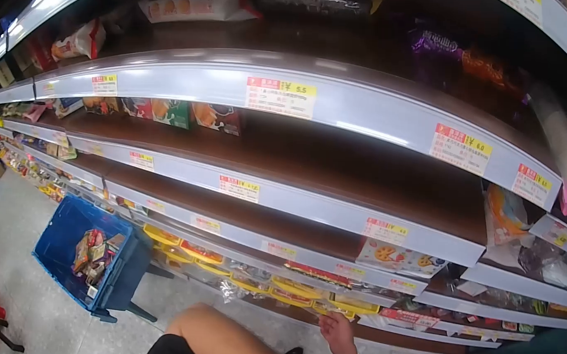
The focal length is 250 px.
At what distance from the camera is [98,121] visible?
502 mm

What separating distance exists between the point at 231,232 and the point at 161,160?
0.224 metres

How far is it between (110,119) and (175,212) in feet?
0.933

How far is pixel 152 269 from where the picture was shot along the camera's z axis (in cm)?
137.0

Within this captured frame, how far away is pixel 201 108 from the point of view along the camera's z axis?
39.8 cm

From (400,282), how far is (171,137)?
1.832ft

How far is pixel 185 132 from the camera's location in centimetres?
45.2

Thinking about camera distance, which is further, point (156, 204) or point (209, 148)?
point (156, 204)

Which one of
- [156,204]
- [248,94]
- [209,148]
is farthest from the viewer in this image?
[156,204]

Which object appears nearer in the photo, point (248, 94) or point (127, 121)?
point (248, 94)

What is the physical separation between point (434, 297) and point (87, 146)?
87.7 centimetres

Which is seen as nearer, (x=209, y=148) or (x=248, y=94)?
(x=248, y=94)

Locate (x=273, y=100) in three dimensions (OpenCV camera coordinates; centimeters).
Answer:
(-0.8, -6.9, 22.1)

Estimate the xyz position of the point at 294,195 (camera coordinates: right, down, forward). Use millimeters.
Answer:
(15, 25, 349)

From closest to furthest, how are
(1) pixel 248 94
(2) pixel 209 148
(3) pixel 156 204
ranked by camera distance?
(1) pixel 248 94, (2) pixel 209 148, (3) pixel 156 204

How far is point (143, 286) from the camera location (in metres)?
1.423

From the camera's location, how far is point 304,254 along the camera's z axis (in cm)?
50.4

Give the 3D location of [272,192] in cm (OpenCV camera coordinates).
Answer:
(-1.5, 2.1, 35.7)

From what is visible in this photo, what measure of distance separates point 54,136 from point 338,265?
818 mm

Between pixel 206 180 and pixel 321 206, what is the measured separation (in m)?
0.178

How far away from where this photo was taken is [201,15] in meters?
0.305

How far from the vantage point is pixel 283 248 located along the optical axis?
510 mm

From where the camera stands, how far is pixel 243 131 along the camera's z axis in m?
0.419
